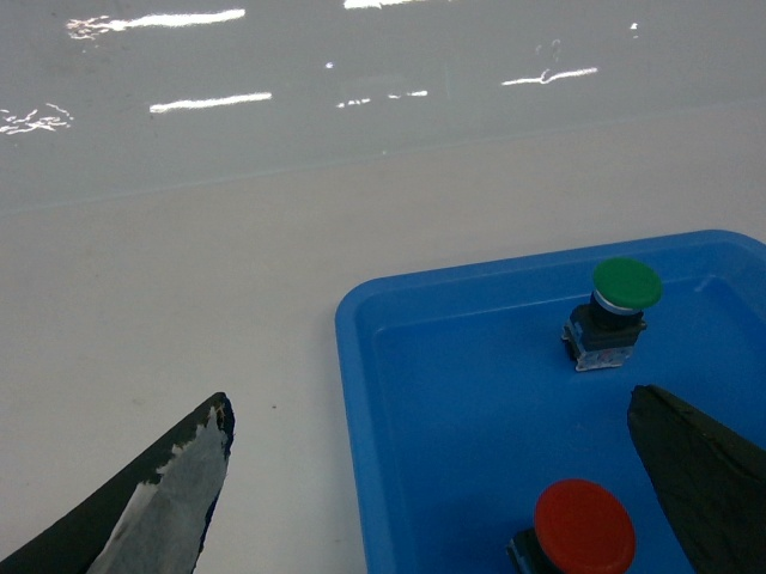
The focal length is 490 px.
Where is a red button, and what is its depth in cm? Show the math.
Location: (583, 526)
Edges: (535, 526), (632, 526)
Size in pixels = 632 - 535 = 97 px
Real size ≈ 3.8 cm
Distance = focal length × real size / size in pixels = 490 × 3.8 / 97 = 19.2 cm
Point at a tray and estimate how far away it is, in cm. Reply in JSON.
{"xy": [472, 411], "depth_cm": 30.5}
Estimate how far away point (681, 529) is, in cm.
9.0
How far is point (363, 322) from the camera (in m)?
0.334
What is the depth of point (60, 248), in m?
0.435
